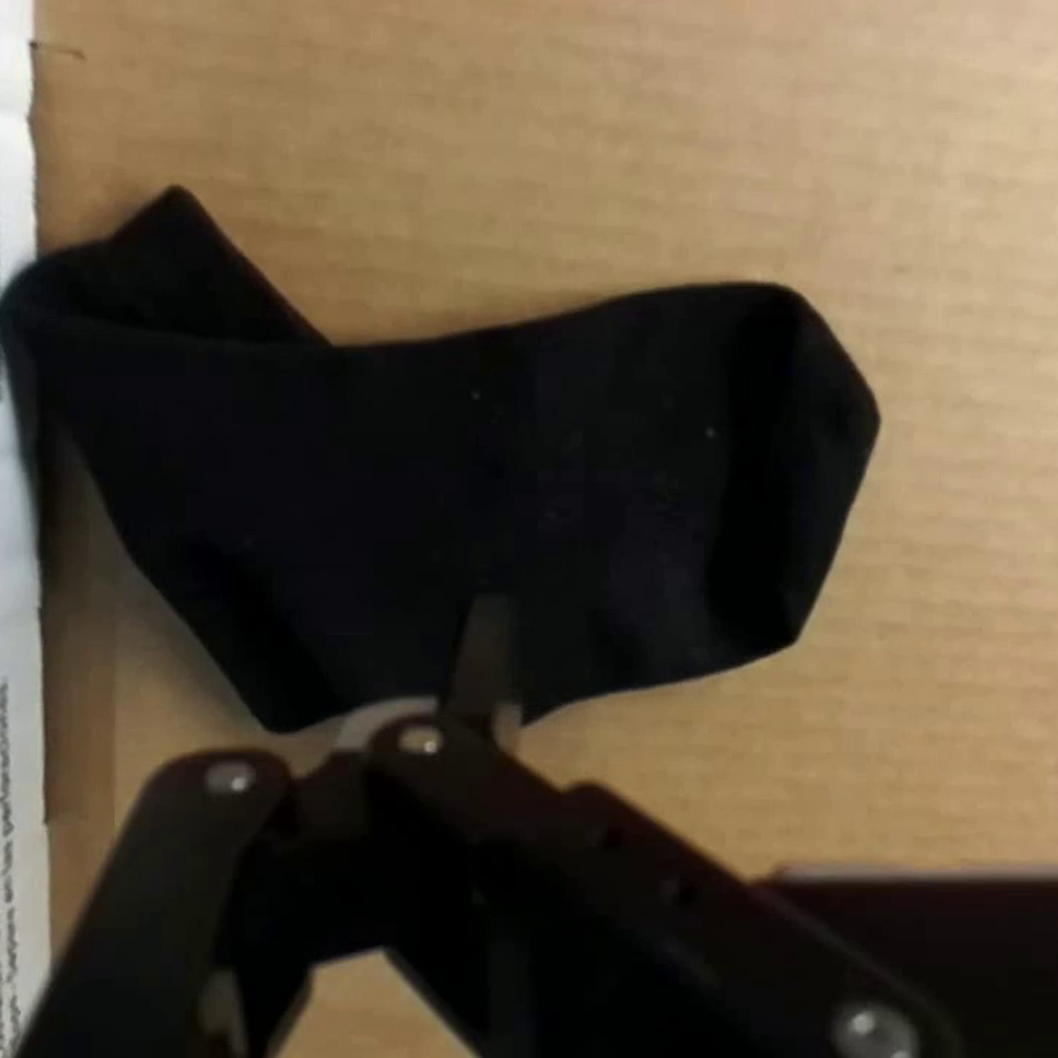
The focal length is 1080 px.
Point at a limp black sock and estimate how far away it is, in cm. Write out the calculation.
Location: (591, 460)
Edges: (71, 434), (832, 557)
Apparent size = √((832 - 71)² + (557 - 434)²) = 771 px
Real size ≈ 14.8 cm
Distance from the camera = focal length · real size / apparent size = 1080 · 14.8 / 771 = 20.7 cm
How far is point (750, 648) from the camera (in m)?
0.227
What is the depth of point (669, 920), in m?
0.083
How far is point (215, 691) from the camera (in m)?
0.222
